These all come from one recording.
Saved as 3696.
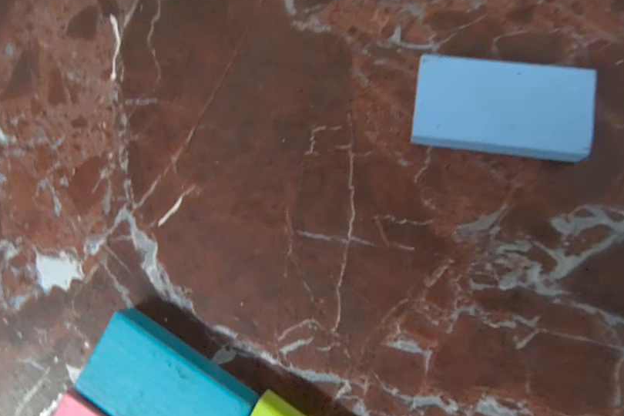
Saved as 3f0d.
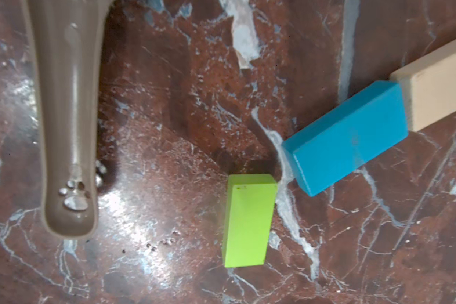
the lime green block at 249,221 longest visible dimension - 5 cm
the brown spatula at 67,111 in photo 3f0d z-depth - 9 cm
